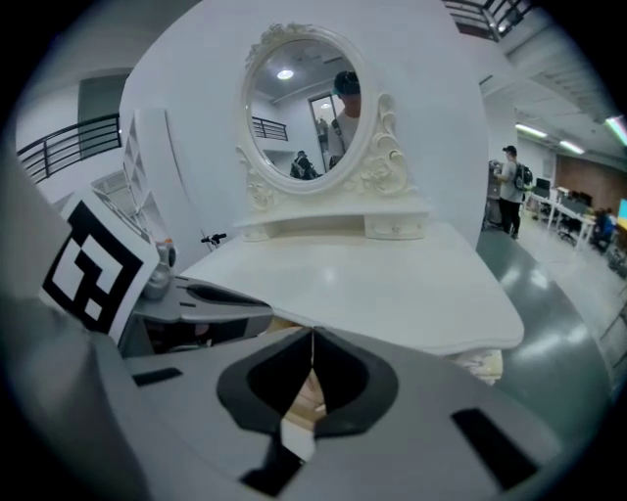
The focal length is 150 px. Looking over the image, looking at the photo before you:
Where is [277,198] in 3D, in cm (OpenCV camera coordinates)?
(-15.8, -23.5, 60.0)

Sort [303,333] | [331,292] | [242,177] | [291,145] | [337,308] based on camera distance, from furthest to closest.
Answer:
[242,177]
[291,145]
[331,292]
[337,308]
[303,333]

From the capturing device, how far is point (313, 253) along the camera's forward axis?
0.418 m

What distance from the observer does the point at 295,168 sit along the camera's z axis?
0.553 metres

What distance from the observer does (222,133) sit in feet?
1.814

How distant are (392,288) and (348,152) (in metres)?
0.414

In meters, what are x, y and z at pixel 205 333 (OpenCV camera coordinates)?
(-0.082, 0.060, 0.088)

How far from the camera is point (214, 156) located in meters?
0.643

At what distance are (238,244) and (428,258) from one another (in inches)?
28.42

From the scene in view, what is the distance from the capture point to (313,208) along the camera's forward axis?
51.8cm

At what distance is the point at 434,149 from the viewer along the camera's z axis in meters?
0.332

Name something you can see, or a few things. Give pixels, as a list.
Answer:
- oval mirror (312,107)

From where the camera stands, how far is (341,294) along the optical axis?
0.857 ft

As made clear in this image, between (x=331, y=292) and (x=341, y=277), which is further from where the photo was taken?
(x=341, y=277)

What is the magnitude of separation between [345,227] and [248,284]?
0.383 m

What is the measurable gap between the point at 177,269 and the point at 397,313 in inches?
52.67

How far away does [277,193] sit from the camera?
58.8 centimetres

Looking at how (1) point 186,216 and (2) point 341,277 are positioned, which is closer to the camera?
(2) point 341,277
